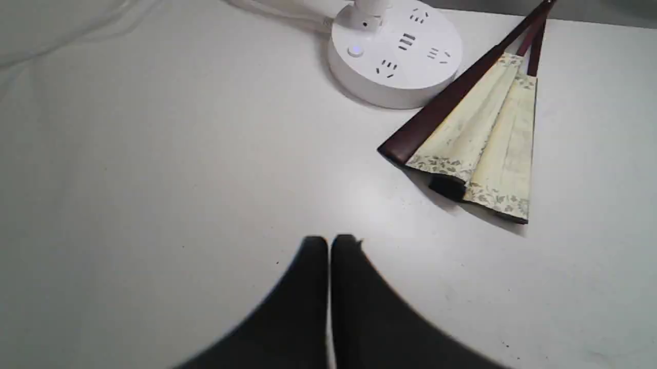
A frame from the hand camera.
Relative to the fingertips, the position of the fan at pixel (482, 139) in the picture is higher.
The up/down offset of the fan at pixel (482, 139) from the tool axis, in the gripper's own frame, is 7 centimetres down.
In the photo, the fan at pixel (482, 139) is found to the right of the gripper.
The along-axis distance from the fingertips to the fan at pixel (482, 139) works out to 32 centimetres.
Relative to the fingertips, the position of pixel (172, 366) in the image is lower.
